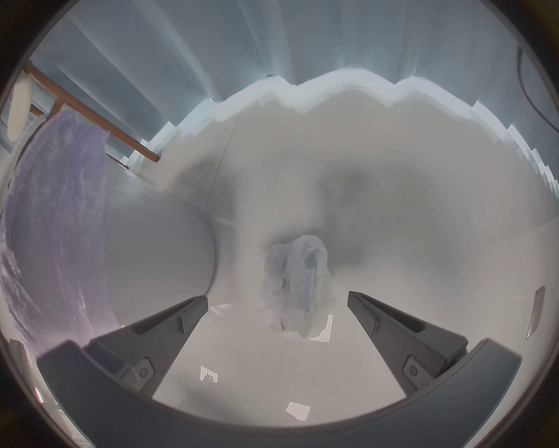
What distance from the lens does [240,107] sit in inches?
13.27

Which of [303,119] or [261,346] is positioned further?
[303,119]

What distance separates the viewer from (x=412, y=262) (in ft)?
0.467

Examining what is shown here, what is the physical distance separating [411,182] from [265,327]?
0.281 m

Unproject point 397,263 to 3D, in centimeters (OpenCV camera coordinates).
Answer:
(14.2, 4.7, 14.8)

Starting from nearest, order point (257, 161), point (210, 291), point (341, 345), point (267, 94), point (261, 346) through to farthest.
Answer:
point (341, 345)
point (261, 346)
point (210, 291)
point (257, 161)
point (267, 94)

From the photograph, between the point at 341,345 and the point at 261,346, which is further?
the point at 261,346

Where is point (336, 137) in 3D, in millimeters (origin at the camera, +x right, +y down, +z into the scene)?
(98, -146, 224)

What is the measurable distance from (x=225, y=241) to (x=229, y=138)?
0.233 meters

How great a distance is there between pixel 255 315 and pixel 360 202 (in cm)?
20.1

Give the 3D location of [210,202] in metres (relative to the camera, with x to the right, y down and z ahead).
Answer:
(-0.123, -0.039, 0.257)

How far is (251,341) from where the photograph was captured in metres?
0.167

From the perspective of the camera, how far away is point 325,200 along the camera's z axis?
0.197 meters

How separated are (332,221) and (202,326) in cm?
24.9

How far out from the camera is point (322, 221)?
19.0 centimetres

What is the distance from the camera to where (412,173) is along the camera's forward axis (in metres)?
0.170

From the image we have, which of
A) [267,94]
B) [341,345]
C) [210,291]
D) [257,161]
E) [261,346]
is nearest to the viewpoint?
[341,345]

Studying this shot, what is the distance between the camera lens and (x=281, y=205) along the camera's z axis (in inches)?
8.40

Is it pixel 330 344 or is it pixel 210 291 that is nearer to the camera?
pixel 330 344

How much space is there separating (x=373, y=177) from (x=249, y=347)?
28.9cm

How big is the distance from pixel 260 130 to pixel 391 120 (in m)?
0.257

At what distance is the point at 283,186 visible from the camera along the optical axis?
222 millimetres

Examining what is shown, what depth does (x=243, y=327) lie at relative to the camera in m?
0.176
